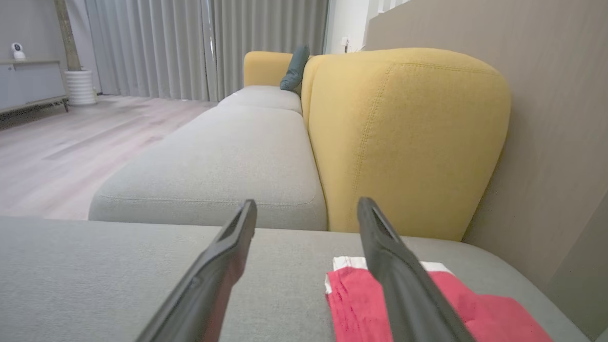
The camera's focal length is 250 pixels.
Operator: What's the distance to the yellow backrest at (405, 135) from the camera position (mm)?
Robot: Maybe 469 millimetres.
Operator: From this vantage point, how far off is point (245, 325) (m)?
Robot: Looks like 0.252 metres.
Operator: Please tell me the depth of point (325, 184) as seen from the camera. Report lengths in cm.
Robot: About 70.1 centimetres from the camera.
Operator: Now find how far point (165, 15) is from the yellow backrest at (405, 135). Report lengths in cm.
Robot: They're about 395.7 centimetres apart.
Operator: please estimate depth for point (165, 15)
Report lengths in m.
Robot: Estimated at 3.298 metres.
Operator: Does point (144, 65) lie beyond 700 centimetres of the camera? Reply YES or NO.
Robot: NO
